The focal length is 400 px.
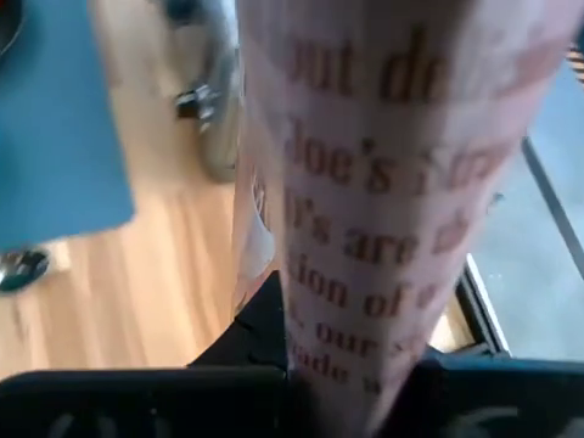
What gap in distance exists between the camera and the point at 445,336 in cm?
47.6

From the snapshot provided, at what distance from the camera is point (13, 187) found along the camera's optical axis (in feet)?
1.211

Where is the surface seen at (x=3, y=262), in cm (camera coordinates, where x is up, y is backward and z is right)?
(-4.1, -34.8, -27.2)

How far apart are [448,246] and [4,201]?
1.419 feet

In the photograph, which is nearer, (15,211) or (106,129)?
(15,211)

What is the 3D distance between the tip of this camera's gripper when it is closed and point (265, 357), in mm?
49

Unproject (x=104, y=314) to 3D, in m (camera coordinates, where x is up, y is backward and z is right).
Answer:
(-0.092, -0.366, -0.181)

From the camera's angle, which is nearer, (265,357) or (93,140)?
(265,357)

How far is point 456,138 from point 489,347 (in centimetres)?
50.1

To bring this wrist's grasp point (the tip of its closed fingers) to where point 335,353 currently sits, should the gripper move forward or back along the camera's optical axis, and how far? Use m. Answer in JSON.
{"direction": "back", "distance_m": 0.051}

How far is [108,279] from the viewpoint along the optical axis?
377mm

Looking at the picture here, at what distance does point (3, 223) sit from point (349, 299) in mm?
416

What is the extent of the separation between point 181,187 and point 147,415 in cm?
40.9

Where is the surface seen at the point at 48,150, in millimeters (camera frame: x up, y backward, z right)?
(71, -389, -253)

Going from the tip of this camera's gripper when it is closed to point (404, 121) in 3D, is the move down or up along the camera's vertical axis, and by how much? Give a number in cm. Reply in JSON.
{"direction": "up", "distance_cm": 3.0}

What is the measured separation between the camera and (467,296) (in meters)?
0.494

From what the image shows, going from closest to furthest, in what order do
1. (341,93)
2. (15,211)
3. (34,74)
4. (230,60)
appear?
(341,93)
(230,60)
(15,211)
(34,74)

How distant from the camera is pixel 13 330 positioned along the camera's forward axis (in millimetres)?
339

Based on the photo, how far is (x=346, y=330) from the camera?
0.188 feet

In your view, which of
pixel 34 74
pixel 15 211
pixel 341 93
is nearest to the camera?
pixel 341 93

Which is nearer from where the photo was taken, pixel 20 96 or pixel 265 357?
pixel 265 357

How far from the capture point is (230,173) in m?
0.423

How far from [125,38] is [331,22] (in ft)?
1.626

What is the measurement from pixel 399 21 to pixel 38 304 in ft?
1.343

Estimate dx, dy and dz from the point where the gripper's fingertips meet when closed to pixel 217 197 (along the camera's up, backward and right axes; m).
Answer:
(0.043, -0.325, -0.085)

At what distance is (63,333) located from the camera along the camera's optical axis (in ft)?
1.152

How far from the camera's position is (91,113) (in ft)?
1.360
